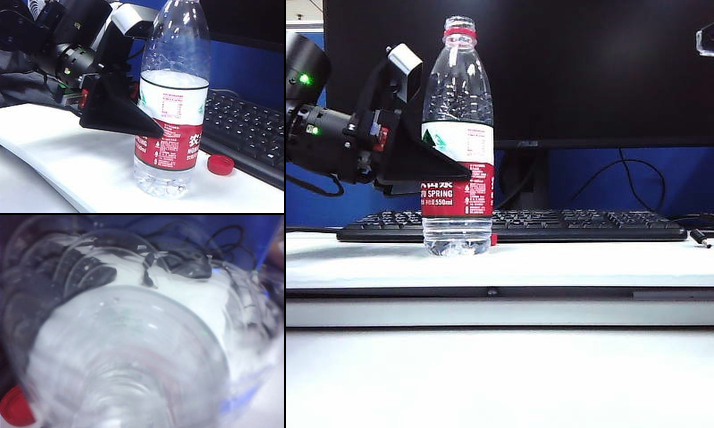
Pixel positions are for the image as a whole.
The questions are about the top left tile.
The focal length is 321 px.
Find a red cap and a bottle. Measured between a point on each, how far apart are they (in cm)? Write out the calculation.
Red cap: at (220, 165), depth ≈ 40.4 cm
Bottle: at (175, 89), depth ≈ 29.8 cm
Gap across the image ≈ 11.0 cm
Depth gap = 40.4 − 29.8 = 10.6 cm
Total distance = √(gap across the image² + depth gap²) = √(11.0² + 10.6²) = 15.3 cm
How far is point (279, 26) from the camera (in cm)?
46.1
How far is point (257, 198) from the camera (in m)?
0.361
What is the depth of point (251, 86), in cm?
65.7
